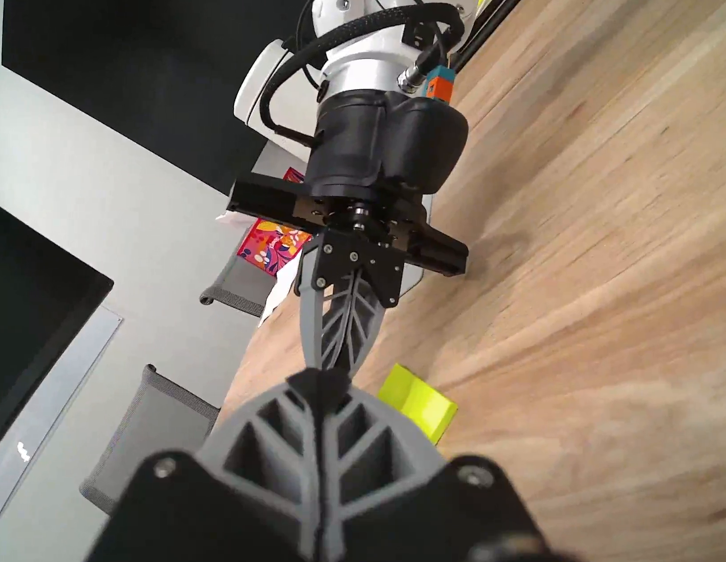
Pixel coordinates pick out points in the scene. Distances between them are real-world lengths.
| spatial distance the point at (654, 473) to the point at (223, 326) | 2.221 metres. |
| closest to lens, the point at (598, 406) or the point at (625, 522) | The point at (625, 522). |
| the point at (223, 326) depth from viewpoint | 2.188 metres. |
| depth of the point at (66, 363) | 2.136 metres. |
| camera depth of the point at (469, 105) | 0.459 metres. |
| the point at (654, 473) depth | 0.124 metres. |
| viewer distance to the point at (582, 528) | 0.134 metres. |
